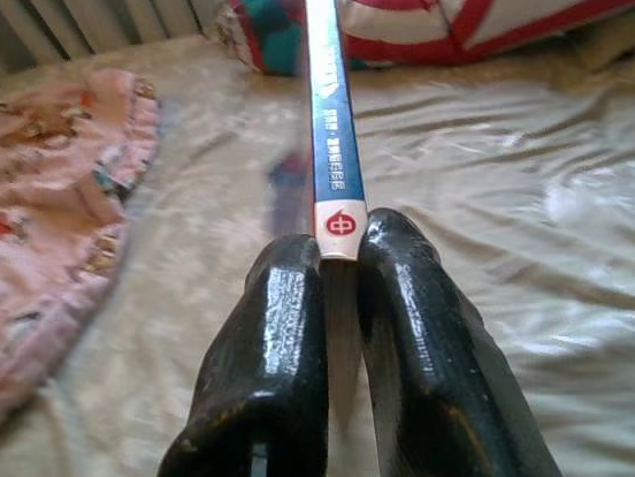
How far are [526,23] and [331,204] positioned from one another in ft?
2.79

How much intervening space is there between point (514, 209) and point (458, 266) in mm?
128

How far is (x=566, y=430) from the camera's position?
14.62 inches

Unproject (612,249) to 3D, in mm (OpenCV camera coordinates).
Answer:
(324, 12, 500)

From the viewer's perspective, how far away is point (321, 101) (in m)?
0.12

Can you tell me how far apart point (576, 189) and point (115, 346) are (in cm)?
61.1

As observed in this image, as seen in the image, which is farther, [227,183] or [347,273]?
[227,183]

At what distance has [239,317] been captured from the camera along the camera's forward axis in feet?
0.22

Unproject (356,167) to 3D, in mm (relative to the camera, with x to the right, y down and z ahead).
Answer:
(9, -16, 107)

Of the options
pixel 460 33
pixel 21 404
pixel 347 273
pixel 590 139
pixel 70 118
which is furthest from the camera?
pixel 70 118

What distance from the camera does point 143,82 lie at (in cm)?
96.9

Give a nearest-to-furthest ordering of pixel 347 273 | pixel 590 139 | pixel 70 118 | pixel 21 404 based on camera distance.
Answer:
pixel 347 273 < pixel 21 404 < pixel 590 139 < pixel 70 118

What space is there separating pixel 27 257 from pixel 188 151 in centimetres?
32.6

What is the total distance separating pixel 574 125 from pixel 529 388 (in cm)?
47.5

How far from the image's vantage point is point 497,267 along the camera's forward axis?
1.699 feet

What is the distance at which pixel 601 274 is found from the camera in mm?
474

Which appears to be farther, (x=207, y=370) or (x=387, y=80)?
(x=387, y=80)

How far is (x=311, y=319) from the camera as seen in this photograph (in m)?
0.06

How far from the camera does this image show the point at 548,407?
0.39 m

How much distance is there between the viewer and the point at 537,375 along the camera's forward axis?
0.41 meters

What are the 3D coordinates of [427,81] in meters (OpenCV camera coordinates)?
(0.207, -0.297, 0.870)

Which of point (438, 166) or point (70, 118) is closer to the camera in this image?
point (438, 166)

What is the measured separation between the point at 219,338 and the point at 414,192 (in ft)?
2.01
